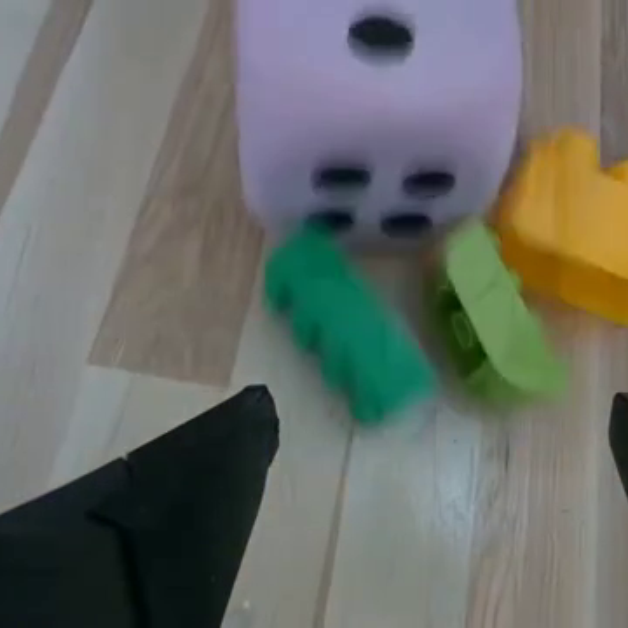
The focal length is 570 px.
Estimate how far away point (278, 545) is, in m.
0.175
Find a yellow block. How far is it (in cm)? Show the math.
Pixel: (590, 224)
Edges: (569, 302), (624, 162)
Span in the image = √((624 − 569)² + (302 − 162)²) = 150 px
Actual span ≈ 5.7 cm
Distance from the camera = focal length × actual span ÷ span in the image = 570 × 5.7 ÷ 150 = 21.7 cm
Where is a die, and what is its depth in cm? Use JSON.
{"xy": [381, 84], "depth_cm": 14.2}
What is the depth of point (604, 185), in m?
0.204
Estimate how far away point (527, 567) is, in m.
0.185
